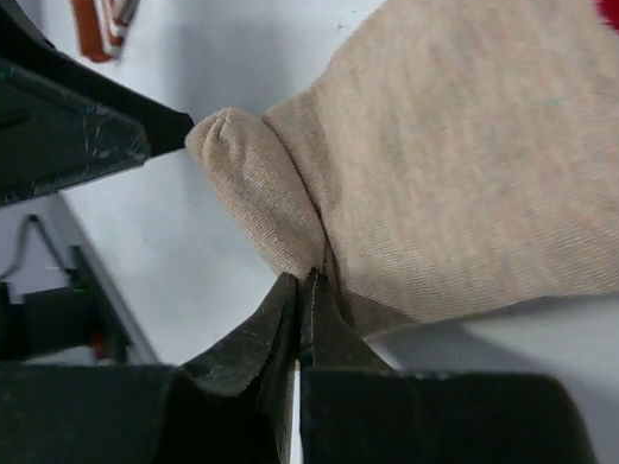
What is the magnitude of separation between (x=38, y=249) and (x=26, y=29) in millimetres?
577

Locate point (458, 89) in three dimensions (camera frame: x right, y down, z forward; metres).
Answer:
(0.032, -0.031, 0.099)

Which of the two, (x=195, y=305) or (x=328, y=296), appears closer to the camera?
(x=328, y=296)

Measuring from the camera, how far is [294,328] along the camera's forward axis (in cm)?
10.6

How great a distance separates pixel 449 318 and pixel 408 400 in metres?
0.082

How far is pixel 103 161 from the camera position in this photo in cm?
15.1

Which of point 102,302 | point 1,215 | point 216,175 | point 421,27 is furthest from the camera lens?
point 1,215

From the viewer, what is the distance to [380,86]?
0.383ft

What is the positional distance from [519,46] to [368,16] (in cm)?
4.6

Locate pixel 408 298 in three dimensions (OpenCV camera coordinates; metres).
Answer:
(0.025, 0.017, 0.116)

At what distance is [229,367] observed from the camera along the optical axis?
0.076m

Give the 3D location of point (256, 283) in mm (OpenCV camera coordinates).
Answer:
(-23, 22, 205)

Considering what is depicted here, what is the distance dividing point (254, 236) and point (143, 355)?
0.257 m

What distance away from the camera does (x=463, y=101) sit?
9.8 centimetres

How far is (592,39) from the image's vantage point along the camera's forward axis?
0.260ft

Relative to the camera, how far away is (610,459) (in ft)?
0.300

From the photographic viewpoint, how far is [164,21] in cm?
25.4

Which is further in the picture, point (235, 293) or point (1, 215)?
point (1, 215)

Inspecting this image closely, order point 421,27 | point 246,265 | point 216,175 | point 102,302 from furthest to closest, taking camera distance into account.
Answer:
point 102,302, point 246,265, point 216,175, point 421,27

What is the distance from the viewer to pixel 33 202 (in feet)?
2.238

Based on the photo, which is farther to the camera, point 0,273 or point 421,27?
point 0,273

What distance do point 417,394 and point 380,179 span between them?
3.57 inches

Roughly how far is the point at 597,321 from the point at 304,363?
0.191ft
